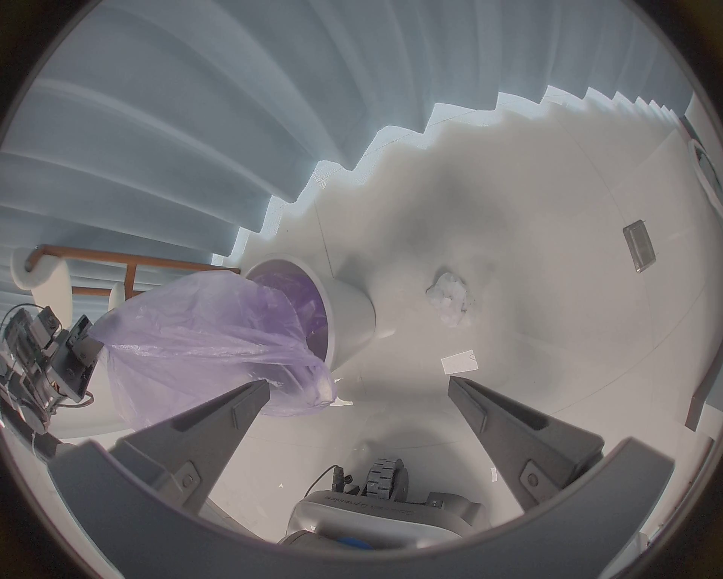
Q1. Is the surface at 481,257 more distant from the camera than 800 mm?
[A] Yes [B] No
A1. B

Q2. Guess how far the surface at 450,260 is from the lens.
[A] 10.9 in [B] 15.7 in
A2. B

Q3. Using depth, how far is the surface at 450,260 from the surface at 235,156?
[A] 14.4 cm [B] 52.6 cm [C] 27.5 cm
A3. B

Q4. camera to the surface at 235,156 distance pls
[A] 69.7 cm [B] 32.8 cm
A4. B

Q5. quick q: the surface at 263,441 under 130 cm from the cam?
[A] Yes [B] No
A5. A

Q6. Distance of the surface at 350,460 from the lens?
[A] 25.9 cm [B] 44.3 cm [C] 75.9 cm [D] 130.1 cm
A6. B

